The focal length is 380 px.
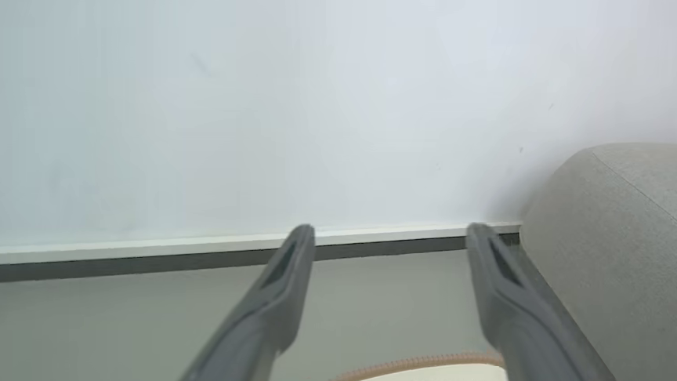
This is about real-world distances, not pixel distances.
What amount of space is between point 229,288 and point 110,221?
20.9 cm

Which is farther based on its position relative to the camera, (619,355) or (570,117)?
(570,117)

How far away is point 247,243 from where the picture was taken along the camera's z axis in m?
0.69

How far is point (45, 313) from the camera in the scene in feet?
1.98

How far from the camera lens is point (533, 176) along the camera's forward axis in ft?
2.48

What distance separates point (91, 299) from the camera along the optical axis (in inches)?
24.87

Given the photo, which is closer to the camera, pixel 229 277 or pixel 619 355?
pixel 619 355

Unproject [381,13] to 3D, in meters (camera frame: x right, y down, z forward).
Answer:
(0.062, -0.244, 0.544)

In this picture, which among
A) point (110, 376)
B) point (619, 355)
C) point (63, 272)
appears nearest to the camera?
point (619, 355)

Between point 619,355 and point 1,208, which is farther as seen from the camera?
point 1,208

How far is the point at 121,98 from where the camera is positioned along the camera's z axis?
0.54 m

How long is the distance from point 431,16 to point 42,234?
0.67 m

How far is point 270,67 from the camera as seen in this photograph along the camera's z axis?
555 millimetres

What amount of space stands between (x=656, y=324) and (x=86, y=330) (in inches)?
31.55

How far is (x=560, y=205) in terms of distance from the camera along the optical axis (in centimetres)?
60.5

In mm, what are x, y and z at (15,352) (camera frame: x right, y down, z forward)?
(-451, 226, 547)

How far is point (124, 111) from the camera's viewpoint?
0.55m

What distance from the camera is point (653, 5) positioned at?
1.979 ft

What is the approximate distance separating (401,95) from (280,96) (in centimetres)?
18.5

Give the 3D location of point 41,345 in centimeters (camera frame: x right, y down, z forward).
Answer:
(-42.3, 22.1, 56.1)

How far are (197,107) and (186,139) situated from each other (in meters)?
0.05

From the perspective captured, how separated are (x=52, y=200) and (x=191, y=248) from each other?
0.663 ft

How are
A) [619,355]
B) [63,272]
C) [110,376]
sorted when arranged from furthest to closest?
[63,272] > [110,376] > [619,355]
